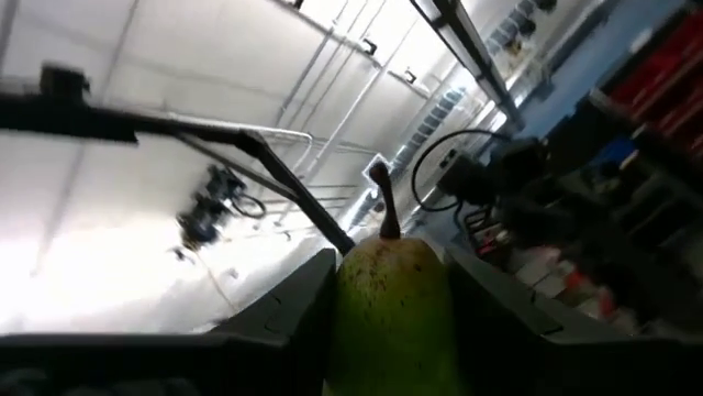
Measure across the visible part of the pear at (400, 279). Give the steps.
Real size ≈ 2.9 cm
Edges: (336, 279), (447, 279)
Size in the image = 447 − 336 = 111 px
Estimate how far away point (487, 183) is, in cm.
46.2
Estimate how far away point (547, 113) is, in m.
4.387
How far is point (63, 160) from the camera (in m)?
1.997
